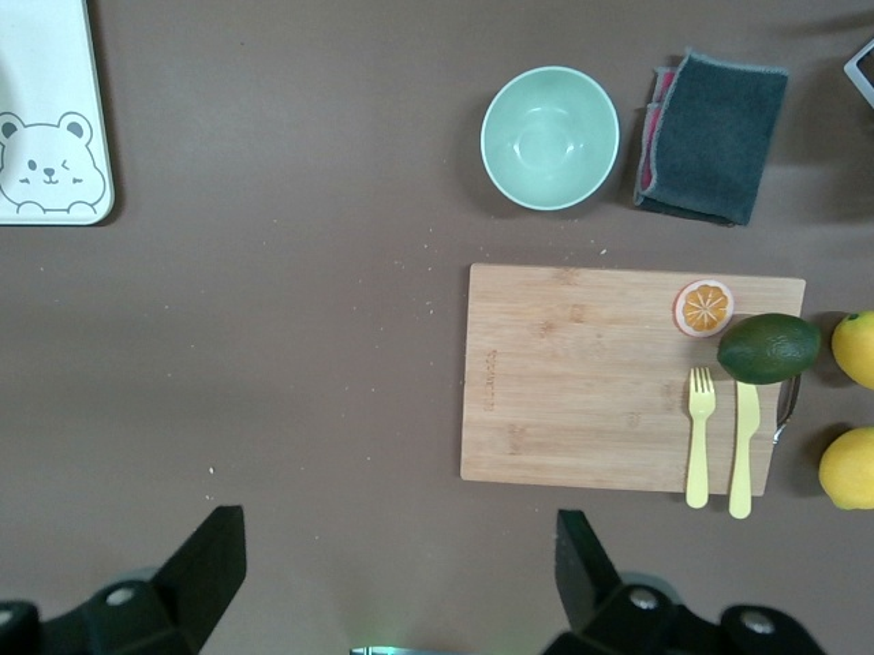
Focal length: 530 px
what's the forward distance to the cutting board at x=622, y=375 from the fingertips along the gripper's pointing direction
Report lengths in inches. approximately 14.7 in
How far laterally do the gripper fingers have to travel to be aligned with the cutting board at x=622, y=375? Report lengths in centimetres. 20.1 cm right
